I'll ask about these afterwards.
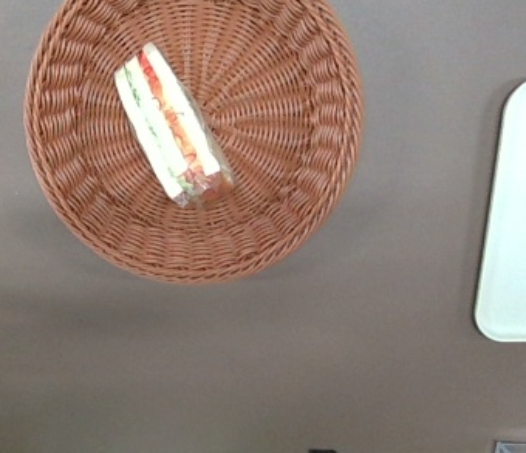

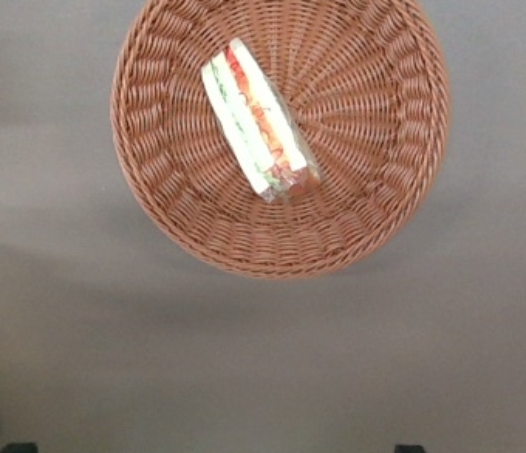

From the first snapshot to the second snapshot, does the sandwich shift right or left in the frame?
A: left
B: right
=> B
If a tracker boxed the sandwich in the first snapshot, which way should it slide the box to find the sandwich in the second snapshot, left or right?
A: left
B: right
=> B
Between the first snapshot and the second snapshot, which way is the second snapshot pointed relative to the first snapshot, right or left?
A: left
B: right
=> A
